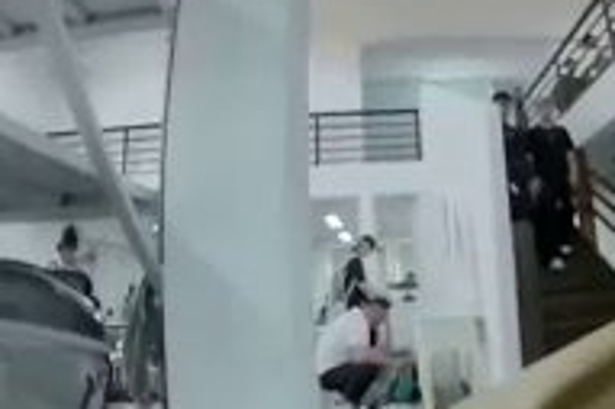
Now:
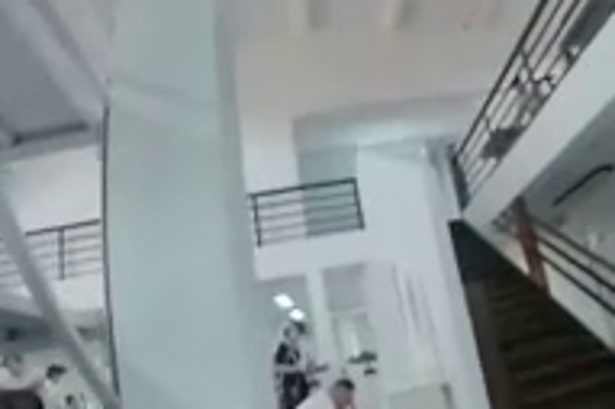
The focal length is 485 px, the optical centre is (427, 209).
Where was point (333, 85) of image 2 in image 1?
[406, 15]
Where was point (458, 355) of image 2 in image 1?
[498, 295]
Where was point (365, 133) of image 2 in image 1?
[433, 67]
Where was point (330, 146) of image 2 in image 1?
[396, 75]
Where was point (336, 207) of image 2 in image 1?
[395, 136]
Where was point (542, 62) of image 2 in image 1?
out of view
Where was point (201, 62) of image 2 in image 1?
out of view
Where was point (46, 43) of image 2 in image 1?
out of view
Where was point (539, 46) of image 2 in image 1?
out of view
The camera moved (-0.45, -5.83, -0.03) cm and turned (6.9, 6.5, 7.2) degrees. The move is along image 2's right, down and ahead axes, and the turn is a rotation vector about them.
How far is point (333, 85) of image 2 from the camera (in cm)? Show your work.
Match in image 1: (406, 15)
Lens distortion: too large to triangulate
Estimated depth ≈ 638.0 cm
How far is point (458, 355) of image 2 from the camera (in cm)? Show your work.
Match in image 1: (498, 295)
Lens distortion: small
With the camera's turn undone = (498, 295) rotated by (-6.9, -6.5, -7.2) degrees = (458, 349)
Disparity in y = 349 - 355 = -6 px, too small to triangulate
Estimated depth ≈ 269.3 cm
